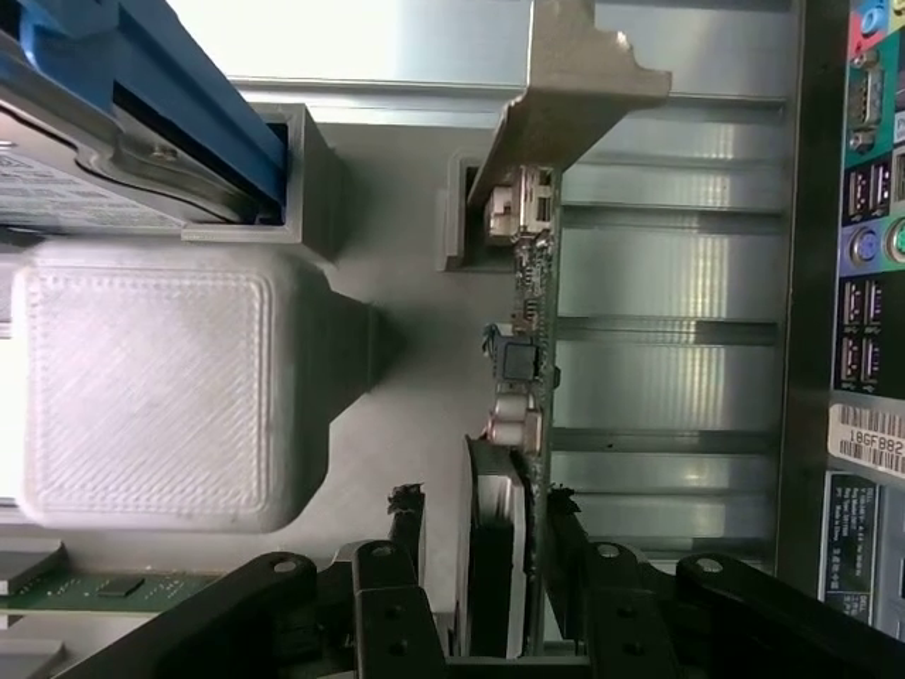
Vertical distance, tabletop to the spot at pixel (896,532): 2cm
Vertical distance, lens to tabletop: 19cm
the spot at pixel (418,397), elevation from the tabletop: 0cm
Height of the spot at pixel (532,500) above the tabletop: 8cm
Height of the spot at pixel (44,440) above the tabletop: 14cm
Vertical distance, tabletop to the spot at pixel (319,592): 10cm
